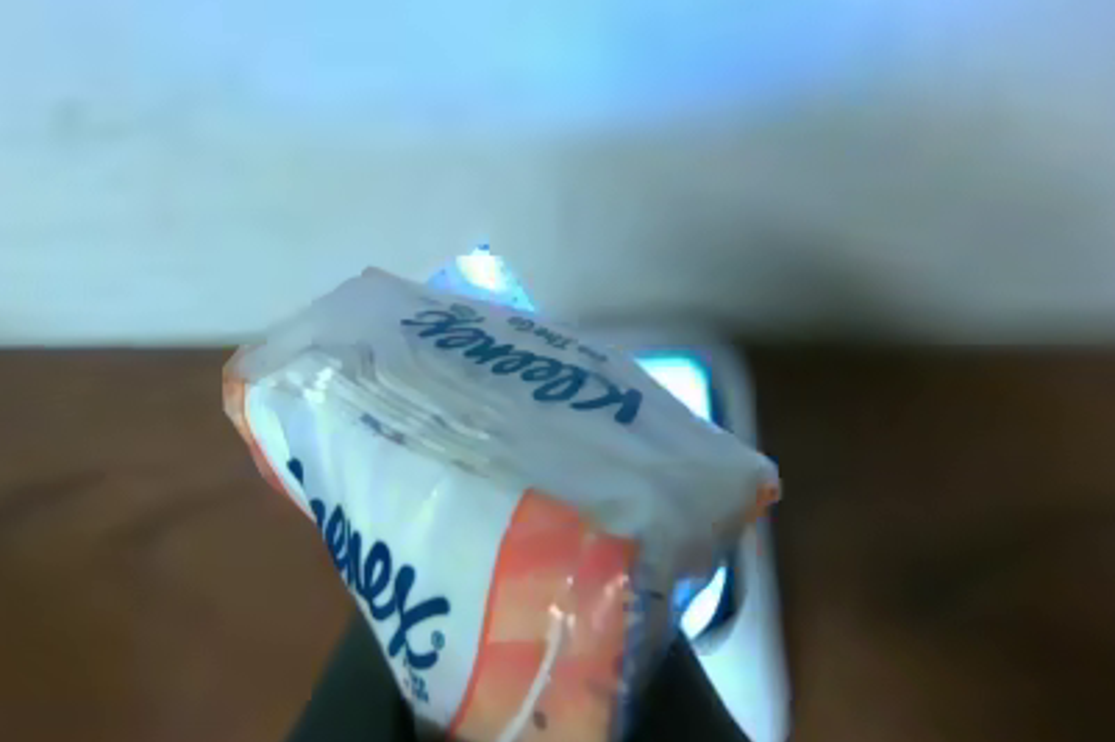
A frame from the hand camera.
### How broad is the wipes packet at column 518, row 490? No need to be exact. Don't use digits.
Thirty-four millimetres

